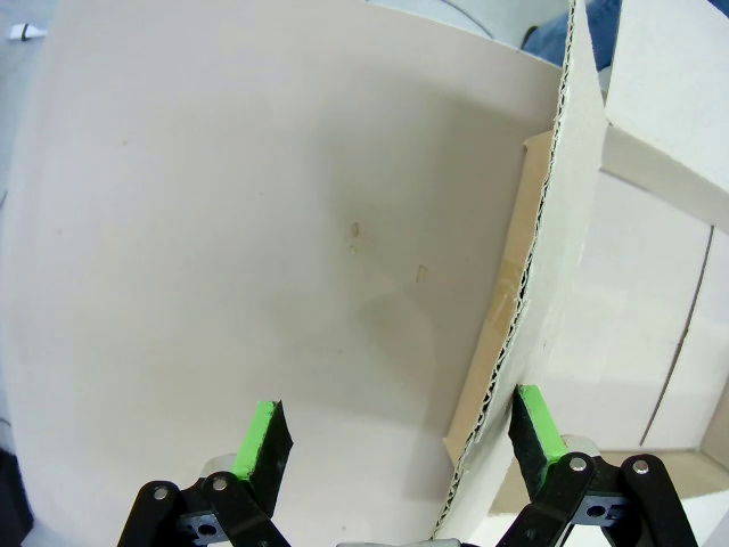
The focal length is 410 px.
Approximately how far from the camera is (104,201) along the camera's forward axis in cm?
27.7

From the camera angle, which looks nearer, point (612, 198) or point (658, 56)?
point (658, 56)

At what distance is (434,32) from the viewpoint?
0.27 metres

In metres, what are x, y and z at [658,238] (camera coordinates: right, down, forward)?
(0.268, -0.037, 0.308)

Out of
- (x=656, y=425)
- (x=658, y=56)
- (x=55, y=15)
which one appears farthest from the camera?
(x=656, y=425)

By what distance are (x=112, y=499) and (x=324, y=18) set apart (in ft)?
1.58

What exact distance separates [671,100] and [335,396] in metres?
0.32

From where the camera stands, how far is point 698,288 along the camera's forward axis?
0.32m

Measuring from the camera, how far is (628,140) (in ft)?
0.68

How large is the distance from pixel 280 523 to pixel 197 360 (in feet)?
0.59

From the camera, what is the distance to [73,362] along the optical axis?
299mm

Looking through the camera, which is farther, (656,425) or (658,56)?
(656,425)

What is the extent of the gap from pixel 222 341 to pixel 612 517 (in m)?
0.28

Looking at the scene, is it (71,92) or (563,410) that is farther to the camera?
(563,410)

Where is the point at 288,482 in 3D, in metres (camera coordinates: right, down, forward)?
(-0.066, 0.178, 0.330)

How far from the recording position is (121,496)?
0.33 m

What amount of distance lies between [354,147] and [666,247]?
11.63 inches

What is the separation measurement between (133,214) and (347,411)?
0.750 feet

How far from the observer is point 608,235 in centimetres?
30.5

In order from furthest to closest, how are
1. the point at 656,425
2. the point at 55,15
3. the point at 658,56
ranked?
the point at 656,425 → the point at 55,15 → the point at 658,56

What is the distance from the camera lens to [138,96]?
0.867ft

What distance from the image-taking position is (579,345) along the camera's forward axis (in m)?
0.32

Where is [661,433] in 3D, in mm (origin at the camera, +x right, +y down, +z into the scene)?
(325, 169, 347)
